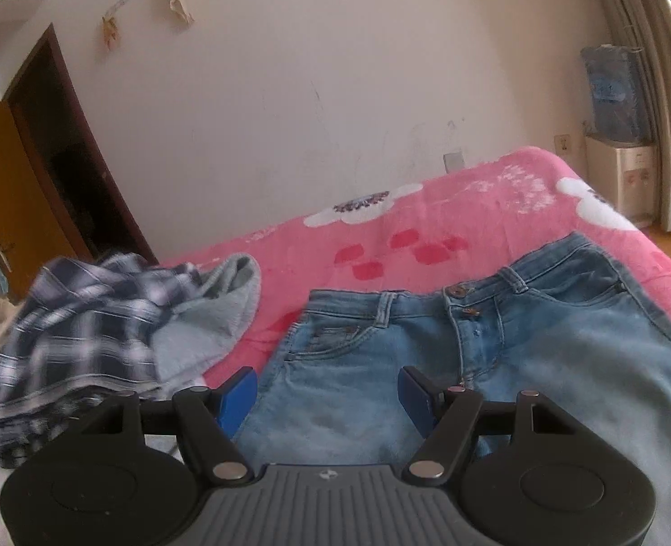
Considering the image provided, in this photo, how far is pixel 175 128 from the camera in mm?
1329

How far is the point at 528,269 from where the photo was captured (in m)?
0.264

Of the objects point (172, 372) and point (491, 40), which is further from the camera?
point (491, 40)

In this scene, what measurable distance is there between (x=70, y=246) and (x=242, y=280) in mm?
2115

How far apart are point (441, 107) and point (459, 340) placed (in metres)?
1.206

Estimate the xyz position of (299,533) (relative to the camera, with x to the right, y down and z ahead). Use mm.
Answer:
(-5, 39, 39)

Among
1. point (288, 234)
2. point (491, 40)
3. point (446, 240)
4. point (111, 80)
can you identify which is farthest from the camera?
point (111, 80)

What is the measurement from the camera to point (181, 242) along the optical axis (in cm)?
166.7

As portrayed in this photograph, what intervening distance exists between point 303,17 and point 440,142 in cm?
75.2

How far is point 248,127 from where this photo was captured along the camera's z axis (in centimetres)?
130.2

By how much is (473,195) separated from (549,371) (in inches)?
15.89

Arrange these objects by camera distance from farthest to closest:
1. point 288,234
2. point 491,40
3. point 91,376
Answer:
point 491,40
point 288,234
point 91,376

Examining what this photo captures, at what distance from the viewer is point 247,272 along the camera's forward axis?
44.5 cm

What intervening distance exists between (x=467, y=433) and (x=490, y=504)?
0.028 m

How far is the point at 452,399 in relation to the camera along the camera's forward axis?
3.63 inches

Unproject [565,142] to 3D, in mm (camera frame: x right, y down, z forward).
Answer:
(974, -570, 1103)

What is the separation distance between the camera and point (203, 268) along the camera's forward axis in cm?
66.3

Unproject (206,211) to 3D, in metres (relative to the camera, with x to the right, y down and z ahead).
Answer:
(-0.630, -0.307, 1.540)

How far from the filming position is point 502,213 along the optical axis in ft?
1.411

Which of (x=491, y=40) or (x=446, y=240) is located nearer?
(x=446, y=240)

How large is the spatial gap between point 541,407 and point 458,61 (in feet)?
4.438

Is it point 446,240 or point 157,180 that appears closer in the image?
point 446,240

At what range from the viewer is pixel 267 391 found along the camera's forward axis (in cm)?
25.9
